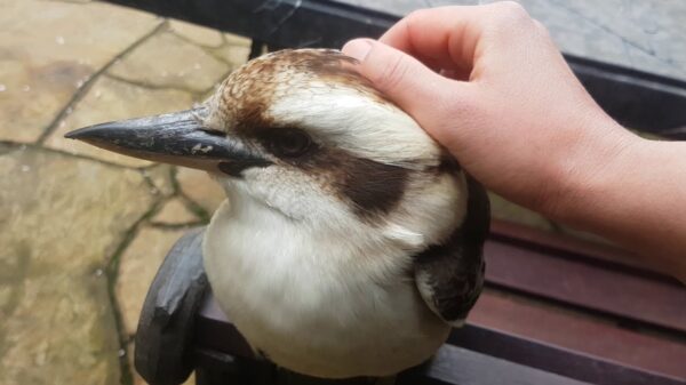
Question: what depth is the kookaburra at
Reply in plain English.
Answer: Looks like 540 mm.

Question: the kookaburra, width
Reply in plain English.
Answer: roughly 120 mm

